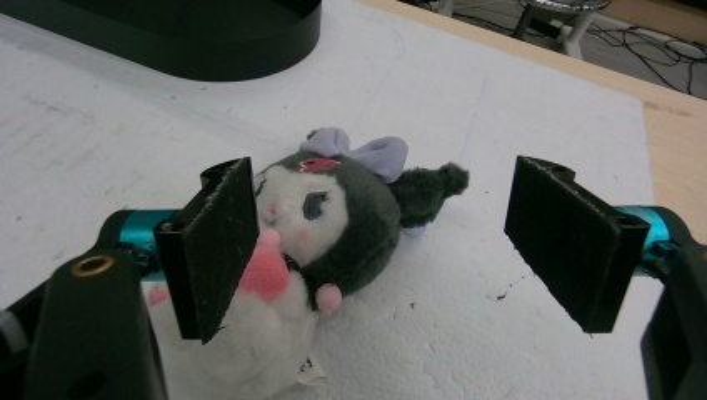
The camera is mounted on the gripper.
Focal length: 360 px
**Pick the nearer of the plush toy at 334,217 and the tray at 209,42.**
plush toy

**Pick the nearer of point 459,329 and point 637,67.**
point 459,329

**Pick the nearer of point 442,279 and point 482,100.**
point 442,279

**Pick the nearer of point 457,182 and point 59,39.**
point 457,182

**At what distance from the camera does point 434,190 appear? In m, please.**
0.154

